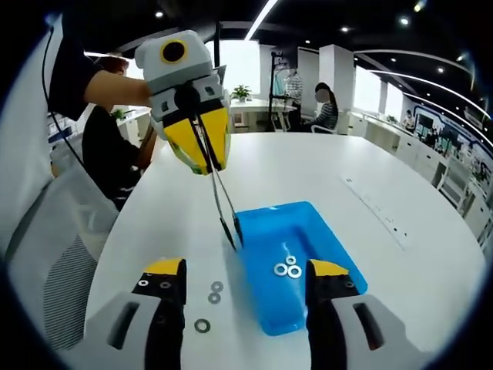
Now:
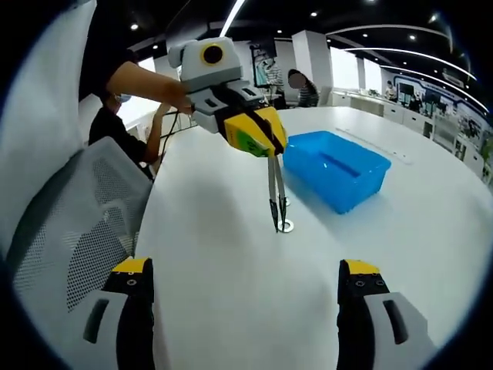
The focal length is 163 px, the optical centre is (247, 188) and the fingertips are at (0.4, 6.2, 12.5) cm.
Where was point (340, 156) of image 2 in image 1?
[315, 242]
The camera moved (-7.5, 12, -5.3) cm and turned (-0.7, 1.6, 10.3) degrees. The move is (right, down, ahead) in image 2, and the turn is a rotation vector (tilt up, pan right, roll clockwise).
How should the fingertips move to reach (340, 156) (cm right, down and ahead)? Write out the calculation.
Match in image 1: (315, 242)
Lens distortion: too large to triangulate
Estimated depth ≈ 27.8 cm
Right of the camera ≈ 18.3 cm
Down from the camera ≈ -6.1 cm
From the fingertips = (right, down, depth) − fingertips = (18.3, -6.1, 27.8) − (0.4, 6.2, 12.5) = (17.9, -12.3, 15.3) cm
Would the fingertips close on that exact spot? no
